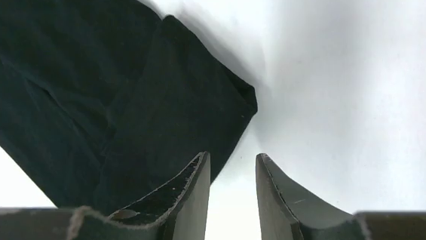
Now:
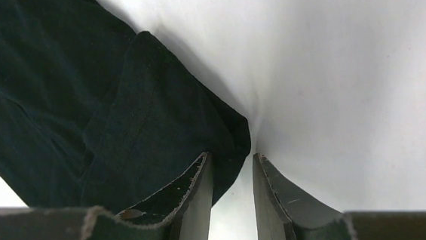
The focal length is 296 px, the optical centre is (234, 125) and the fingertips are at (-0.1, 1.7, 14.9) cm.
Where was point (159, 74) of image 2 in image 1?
[181, 50]
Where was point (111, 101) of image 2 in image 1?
[138, 77]
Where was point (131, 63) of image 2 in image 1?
[158, 42]
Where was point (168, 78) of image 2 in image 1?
[189, 54]
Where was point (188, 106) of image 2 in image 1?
[205, 76]
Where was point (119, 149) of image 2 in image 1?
[141, 121]
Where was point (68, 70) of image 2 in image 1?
[97, 51]
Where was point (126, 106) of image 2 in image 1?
[151, 80]
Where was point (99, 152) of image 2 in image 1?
[121, 125]
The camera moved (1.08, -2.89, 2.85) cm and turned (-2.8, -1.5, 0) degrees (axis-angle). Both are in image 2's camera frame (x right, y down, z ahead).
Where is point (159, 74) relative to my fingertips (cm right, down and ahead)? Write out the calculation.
In image 1: (181, 50)
Lens distortion: small
Without the rotation = (181, 50) rotated by (2.8, 1.5, 0) degrees = (188, 35)
Parallax in y = 35 - 74 = -39 px
Pixels from centre = 35 - 125 = -90 px
Depth = (focal length × move down - pixels from centre × move ahead) / parallax = (296 × (-2.89) - (-90) × 2.85) / (-39) = (-855.44 - (-256.5)) / (-39) = -598.94 / (-39) = 15.4 cm
Right of the camera = (x - centre x) × depth / focal length = (159 - 234) × 15.4 / 296 = -3.9 cm
Down from the camera = (y - centre y) × depth / focal length = (74 - 125) × 15.4 / 296 = -2.7 cm
From the fingertips = (right, down, depth) - fingertips = (-3.9, -2.7, 15.4) - (-0.1, 1.7, 14.9) = (-3.8, -4.4, 0.5) cm
If I closed now, would that point be between the fingertips? no
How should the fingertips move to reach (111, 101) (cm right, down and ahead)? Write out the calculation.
In image 1: (138, 77)
Lens distortion: small
Without the rotation = (138, 77) rotated by (2.8, 1.5, 0) degrees = (146, 62)
Parallax in y = 62 - 101 = -39 px
Pixels from centre = 62 - 125 = -63 px
Depth = (focal length × move down - pixels from centre × move ahead) / parallax = (296 × (-2.89) - (-63) × 2.85) / (-39) = (-855.44 - (-179.55)) / (-39) = -675.89 / (-39) = 17.3 cm
Right of the camera = (x - centre x) × depth / focal length = (111 - 234) × 17.3 / 296 = -7.2 cm
Down from the camera = (y - centre y) × depth / focal length = (101 - 125) × 17.3 / 296 = -1.4 cm
From the fingertips = (right, down, depth) - fingertips = (-7.2, -1.4, 17.3) - (-0.1, 1.7, 14.9) = (-7.1, -3.1, 2.4) cm
If I closed now, would that point be between the fingertips? no
